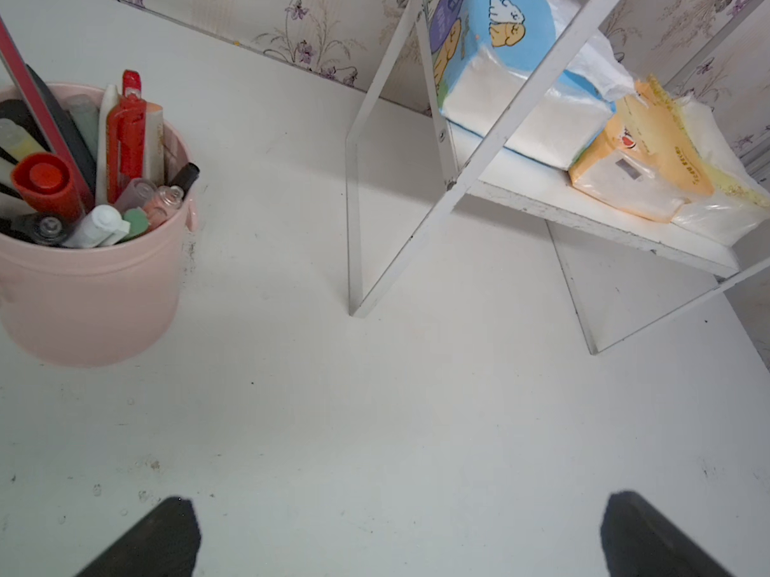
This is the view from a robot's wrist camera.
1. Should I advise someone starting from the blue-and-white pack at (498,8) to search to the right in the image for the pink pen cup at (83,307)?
No.
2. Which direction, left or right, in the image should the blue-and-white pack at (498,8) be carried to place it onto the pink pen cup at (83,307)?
Left.
